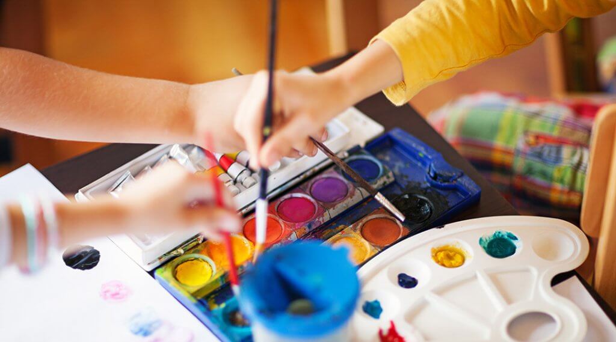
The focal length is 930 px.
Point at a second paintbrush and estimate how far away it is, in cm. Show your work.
Pixel: (360, 180)
Edges: (310, 137), (404, 219)
Size in pixels = √((404 − 310)² + (219 − 137)²) = 125 px
Physical size ≈ 9.9 cm
Depth = focal length × physical size ÷ size in pixels = 930 × 9.9 ÷ 125 = 73.7 cm
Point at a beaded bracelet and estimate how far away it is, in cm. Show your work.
Pixel: (30, 232)
Edges: (27, 196), (33, 271)
Size in pixels = √((33 − 27)² + (271 − 196)²) = 75 px
Physical size ≈ 4.7 cm
Depth = focal length × physical size ÷ size in pixels = 930 × 4.7 ÷ 75 = 58.3 cm
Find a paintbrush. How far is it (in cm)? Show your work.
Pixel: (225, 233)
Edges: (207, 134), (237, 296)
Size in pixels = √((237 − 207)² + (296 − 134)²) = 165 px
Physical size ≈ 10.7 cm
Depth = focal length × physical size ÷ size in pixels = 930 × 10.7 ÷ 165 = 60.3 cm
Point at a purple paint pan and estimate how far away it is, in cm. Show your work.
Pixel: (329, 189)
Edges: (310, 190), (348, 189)
Size in pixels = √((348 − 310)² + (190 − 189)²) = 38 px
Physical size ≈ 3.1 cm
Depth = focal length × physical size ÷ size in pixels = 930 × 3.1 ÷ 38 = 75.9 cm
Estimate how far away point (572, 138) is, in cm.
90.8
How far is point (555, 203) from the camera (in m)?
0.887
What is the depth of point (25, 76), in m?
0.721
